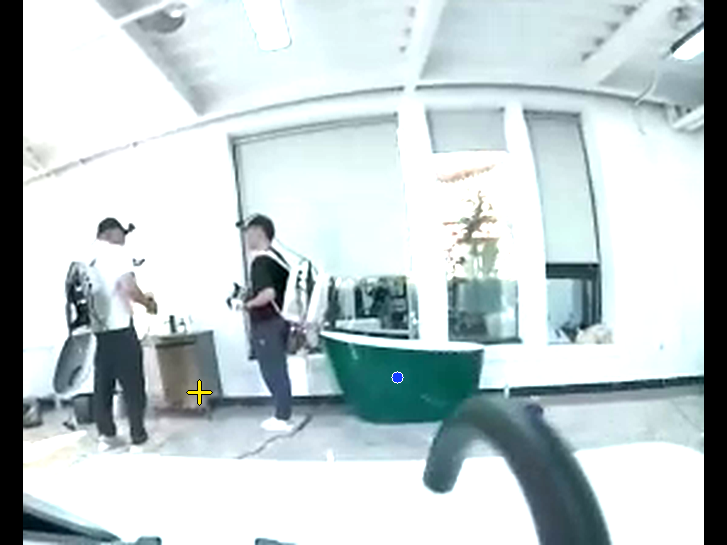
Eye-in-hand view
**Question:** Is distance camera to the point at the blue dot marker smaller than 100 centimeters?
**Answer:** No.

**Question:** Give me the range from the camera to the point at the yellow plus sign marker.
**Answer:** 275 centimeters.

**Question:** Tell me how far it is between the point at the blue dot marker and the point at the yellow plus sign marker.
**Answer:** 162 centimeters.

